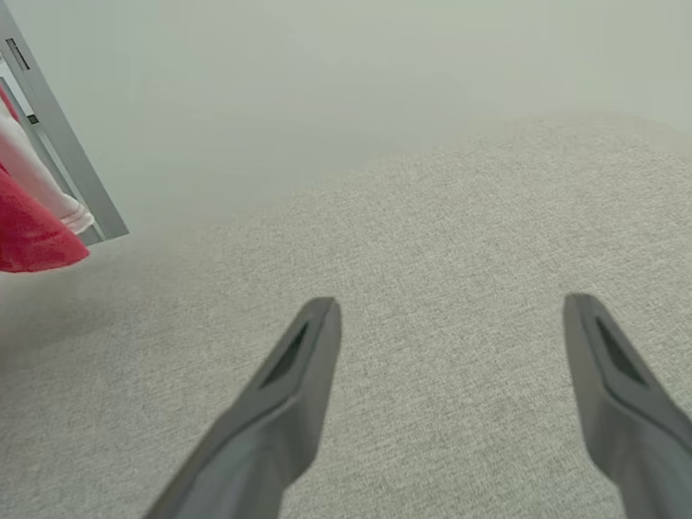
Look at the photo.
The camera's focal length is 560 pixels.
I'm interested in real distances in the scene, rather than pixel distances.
> How much distance lies between point (502, 366) and point (264, 411), point to point? Reply in plain English.
Roughly 7.0 inches in a straight line.
> Point (459, 309) nearer to the lens than point (264, 411)? Answer yes or no.
no
> What depth would a depth sensor at the camera report for point (502, 366)? Reply in plain English.
Approximately 9.3 inches.
> Where along the depth axis is point (490, 93), counting from the camera? Reply in plain English.
About 30.1 inches.
> Who's farther from the camera here, point (416, 59) or point (56, 277)? Reply in plain English.
My answer is point (416, 59).
> How far apart, point to point, are point (416, 59) and point (459, 309)? Reply in plain English.
~21.3 inches
> What's the camera depth reading for point (643, 110)? Reply in plain English.
It's about 31.8 inches away.
> How far apart are point (490, 93) and point (56, 277) in real space, point to point? Reply in plain English.
About 22.9 inches apart.
